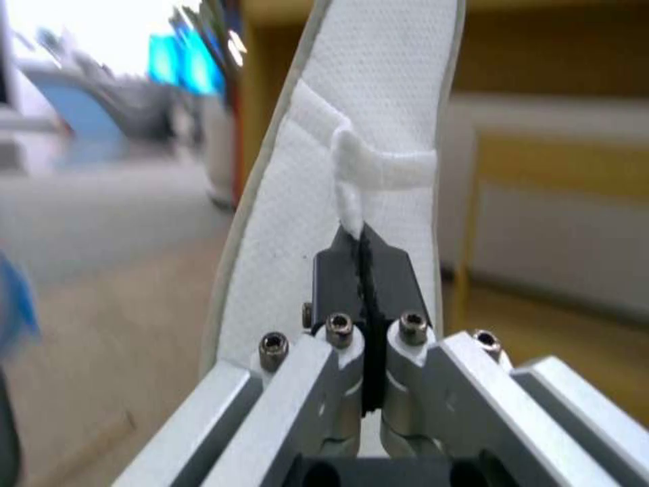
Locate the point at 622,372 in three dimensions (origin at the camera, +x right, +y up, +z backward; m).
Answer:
(0.668, -0.212, -0.711)

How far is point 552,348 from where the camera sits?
779 mm

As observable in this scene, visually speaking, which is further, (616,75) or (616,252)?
(616,252)

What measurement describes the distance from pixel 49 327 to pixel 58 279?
30.3cm

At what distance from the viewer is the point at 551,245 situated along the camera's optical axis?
3.945 ft

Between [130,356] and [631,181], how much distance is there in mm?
1159

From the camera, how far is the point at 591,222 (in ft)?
3.737

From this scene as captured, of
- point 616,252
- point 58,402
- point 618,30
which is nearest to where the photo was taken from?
point 58,402

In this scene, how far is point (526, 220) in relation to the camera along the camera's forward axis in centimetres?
122.9

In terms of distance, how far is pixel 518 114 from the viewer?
121.1 centimetres

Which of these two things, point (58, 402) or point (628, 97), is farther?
point (628, 97)

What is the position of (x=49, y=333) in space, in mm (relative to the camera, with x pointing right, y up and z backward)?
(-748, -179, -877)

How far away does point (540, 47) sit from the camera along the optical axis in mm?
872

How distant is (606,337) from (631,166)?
383 mm

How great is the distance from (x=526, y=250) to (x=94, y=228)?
1.944m

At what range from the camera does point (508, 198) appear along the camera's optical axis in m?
1.238

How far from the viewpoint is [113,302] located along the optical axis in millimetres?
1042

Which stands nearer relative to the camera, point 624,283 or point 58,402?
point 58,402

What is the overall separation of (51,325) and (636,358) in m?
1.518

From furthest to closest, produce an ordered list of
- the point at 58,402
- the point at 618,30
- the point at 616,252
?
the point at 616,252 > the point at 618,30 > the point at 58,402

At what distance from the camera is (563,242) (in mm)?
1184

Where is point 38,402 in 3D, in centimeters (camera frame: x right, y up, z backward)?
(-59.6, -24.6, -67.5)

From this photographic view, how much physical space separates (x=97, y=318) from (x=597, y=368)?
130.0 centimetres
